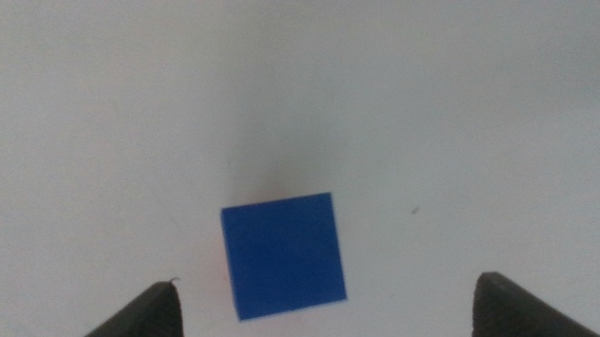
- distance, fingertips to the blue cube: 0.09m.
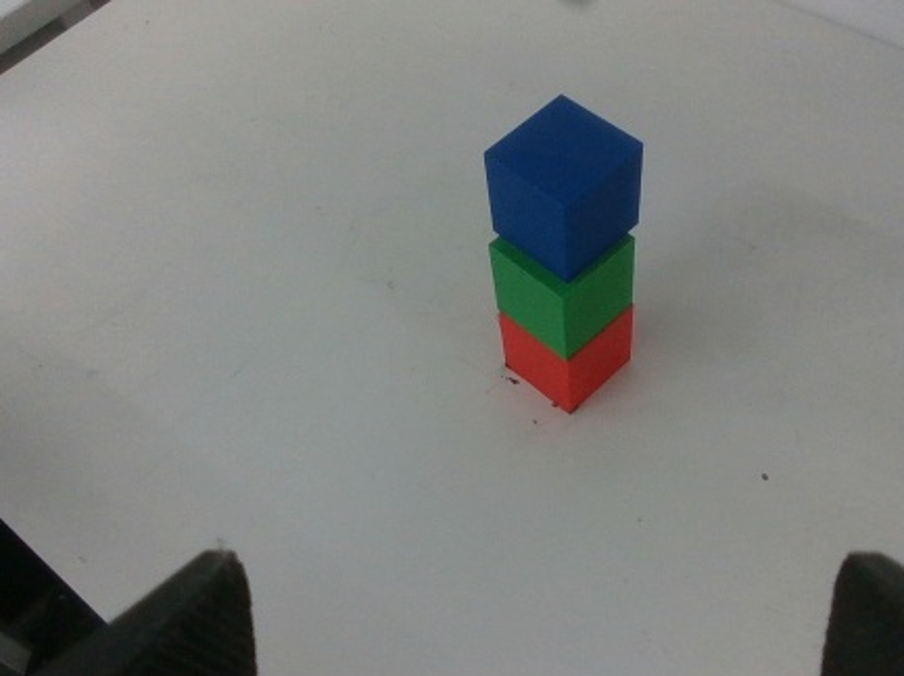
- distance, fingertips to the tower at 562,249: 0.30m.
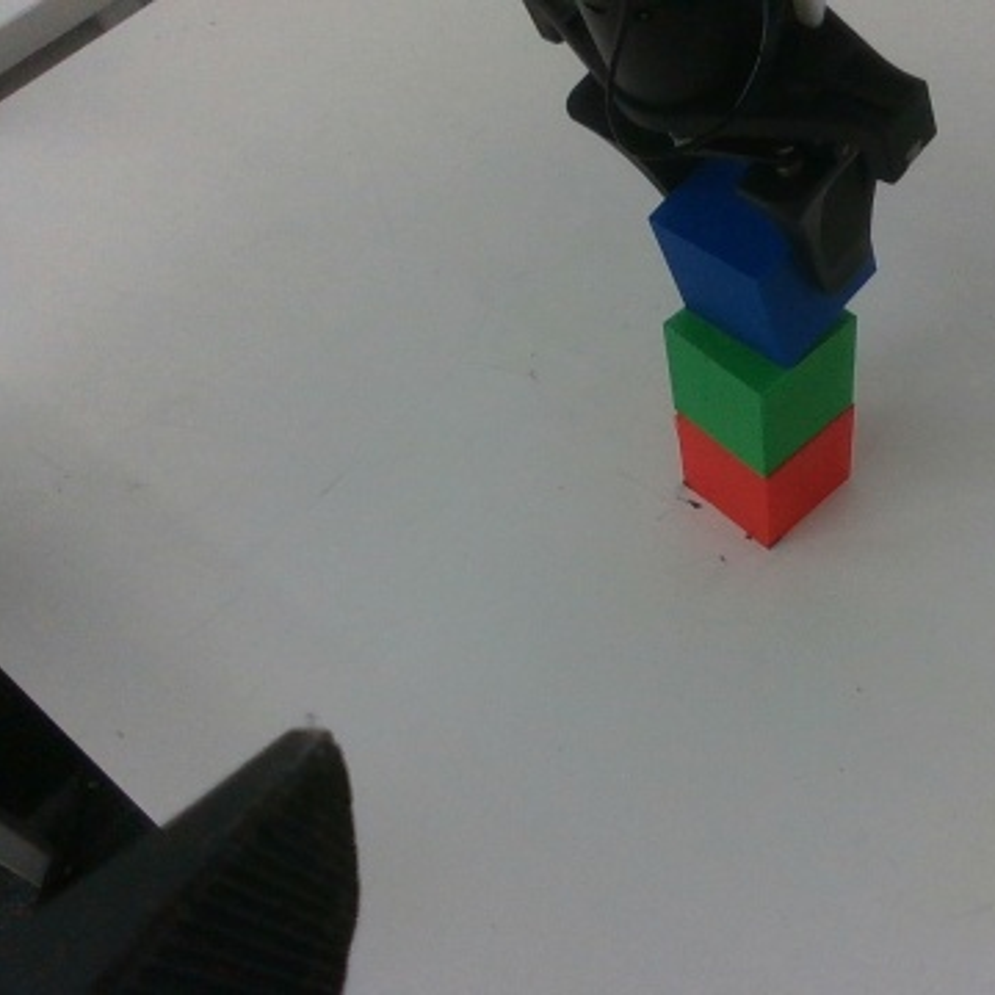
- distance, fingertips to the green cube at 761,385: 0.31m.
